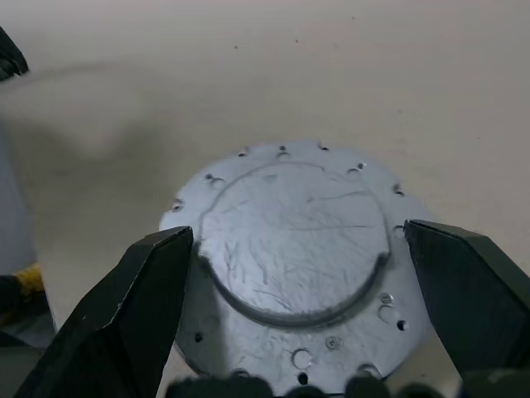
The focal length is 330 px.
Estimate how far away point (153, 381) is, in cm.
6.7
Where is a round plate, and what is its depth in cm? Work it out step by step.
Position in the image: (302, 285)
Edge pixels: (190, 269), (412, 266)
Apparent span = √((412 − 190)² + (269 − 266)²) = 222 px
Physical span ≈ 6.4 cm
Depth = focal length × physical span / apparent span = 330 × 6.4 / 222 = 9.5 cm
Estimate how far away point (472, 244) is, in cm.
7.1
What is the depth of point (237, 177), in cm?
11.2
